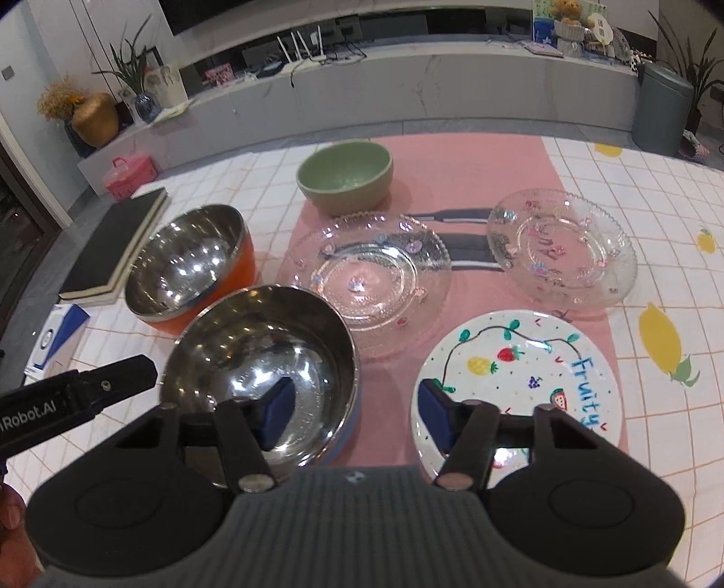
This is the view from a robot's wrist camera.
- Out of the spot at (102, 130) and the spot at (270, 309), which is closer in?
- The spot at (270, 309).
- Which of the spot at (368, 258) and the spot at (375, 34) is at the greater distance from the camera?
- The spot at (375, 34).
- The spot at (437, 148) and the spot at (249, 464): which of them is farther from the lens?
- The spot at (437, 148).
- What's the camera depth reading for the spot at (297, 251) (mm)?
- Roughly 319 millimeters.
